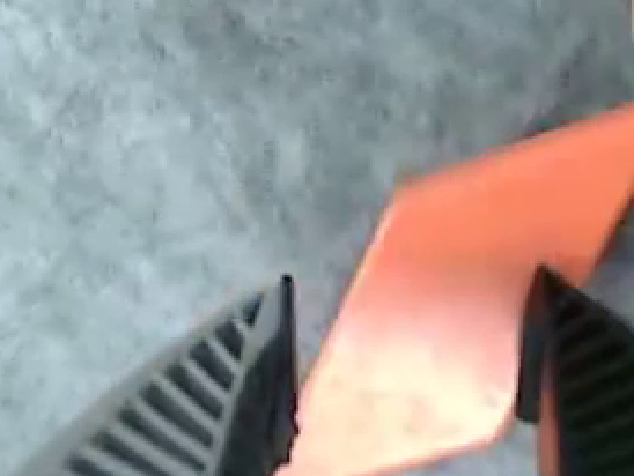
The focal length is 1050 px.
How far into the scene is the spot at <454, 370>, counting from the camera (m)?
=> 0.13
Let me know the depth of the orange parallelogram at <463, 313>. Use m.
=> 0.13
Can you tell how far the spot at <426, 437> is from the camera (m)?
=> 0.14
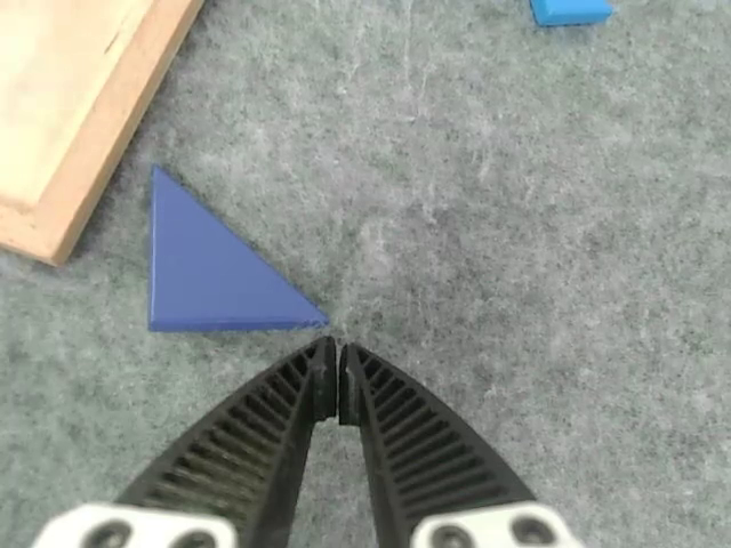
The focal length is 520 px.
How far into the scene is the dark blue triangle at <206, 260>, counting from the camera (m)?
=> 0.15
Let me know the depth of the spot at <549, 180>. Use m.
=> 0.20
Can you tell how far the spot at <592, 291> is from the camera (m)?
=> 0.19
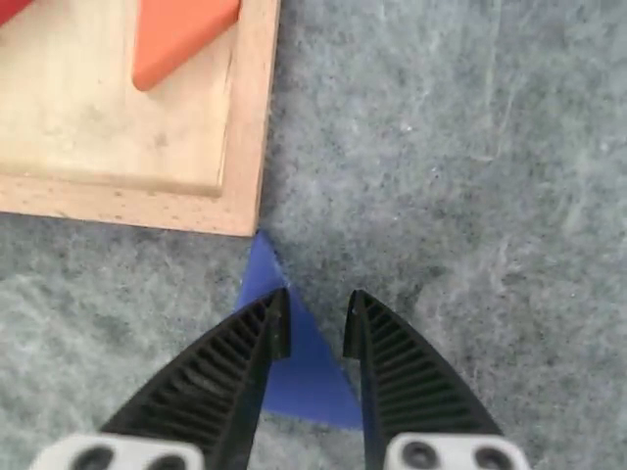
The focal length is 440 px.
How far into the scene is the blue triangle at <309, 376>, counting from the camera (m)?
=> 0.13
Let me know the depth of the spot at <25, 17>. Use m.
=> 0.13
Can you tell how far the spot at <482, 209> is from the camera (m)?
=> 0.14
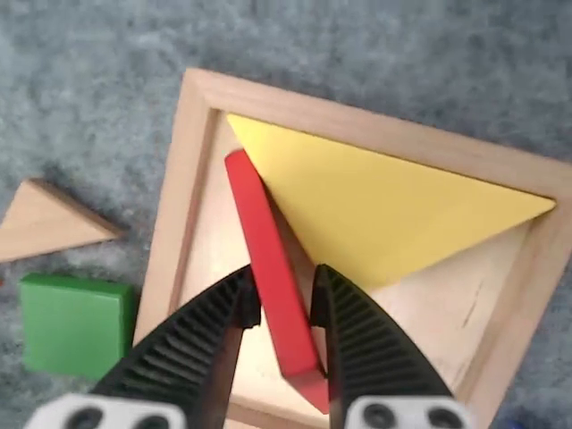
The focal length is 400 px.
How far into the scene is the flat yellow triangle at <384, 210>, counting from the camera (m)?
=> 0.12
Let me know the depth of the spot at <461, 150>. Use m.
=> 0.12
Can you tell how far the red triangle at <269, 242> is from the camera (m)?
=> 0.12
